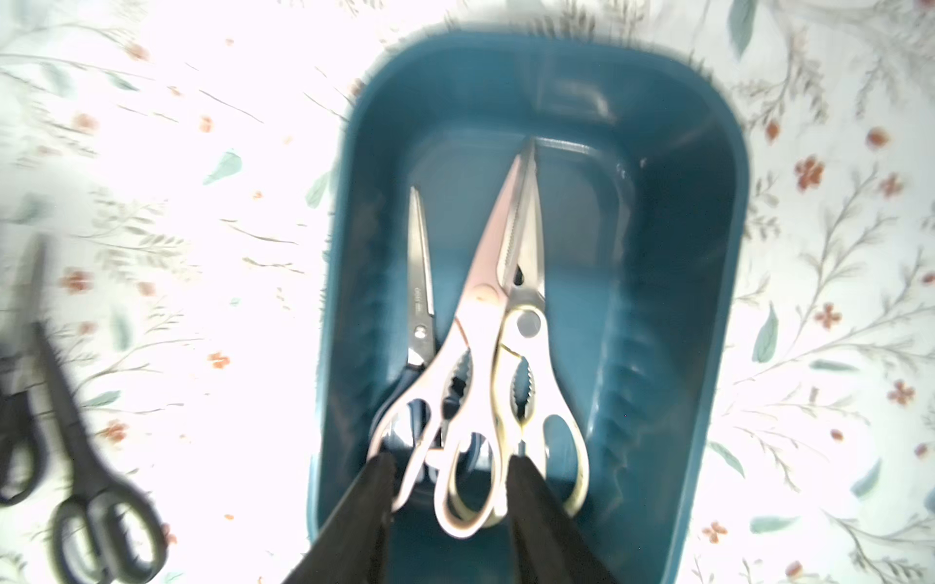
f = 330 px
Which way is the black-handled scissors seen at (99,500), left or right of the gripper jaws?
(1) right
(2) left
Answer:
(2) left
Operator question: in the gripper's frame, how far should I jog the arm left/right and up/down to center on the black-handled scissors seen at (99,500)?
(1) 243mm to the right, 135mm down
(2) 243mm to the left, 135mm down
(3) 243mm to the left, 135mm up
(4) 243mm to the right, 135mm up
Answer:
(2) 243mm to the left, 135mm down
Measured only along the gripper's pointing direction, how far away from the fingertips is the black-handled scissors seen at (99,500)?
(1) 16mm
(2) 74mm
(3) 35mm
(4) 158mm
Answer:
(2) 74mm
